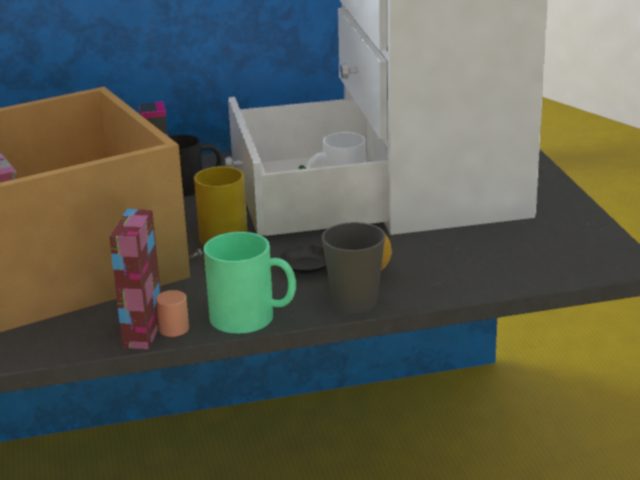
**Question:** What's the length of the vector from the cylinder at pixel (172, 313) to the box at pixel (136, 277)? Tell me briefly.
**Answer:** roughly 0.09 m

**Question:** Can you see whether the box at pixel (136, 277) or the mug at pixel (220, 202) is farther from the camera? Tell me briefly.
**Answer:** My answer is the mug.

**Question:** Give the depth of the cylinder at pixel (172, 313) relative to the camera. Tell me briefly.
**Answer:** Depth: 1.68 m.

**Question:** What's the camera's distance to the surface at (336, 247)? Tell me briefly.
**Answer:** The surface at (336, 247) sits about 1.77 m away.

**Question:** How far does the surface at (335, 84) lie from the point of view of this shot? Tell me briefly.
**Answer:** 2.33 m.

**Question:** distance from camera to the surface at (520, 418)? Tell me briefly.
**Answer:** That's 2.53 m.

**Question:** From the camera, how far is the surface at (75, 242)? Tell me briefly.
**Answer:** It's about 1.73 m away.

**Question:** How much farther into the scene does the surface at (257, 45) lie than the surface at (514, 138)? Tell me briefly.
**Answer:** By about 0.33 m.

